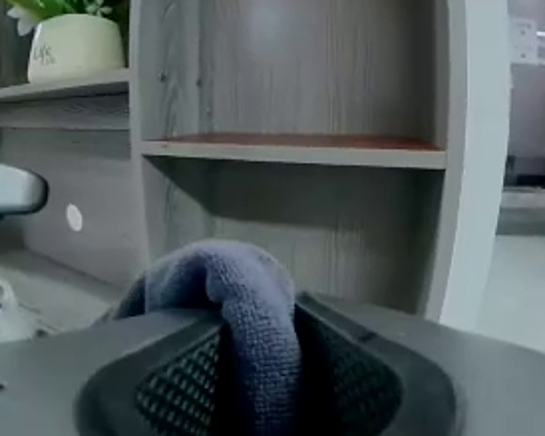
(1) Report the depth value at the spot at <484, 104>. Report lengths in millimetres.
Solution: 255
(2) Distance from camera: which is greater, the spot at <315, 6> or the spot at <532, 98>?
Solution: spot at <532, 98>
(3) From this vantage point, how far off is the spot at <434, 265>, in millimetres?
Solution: 206
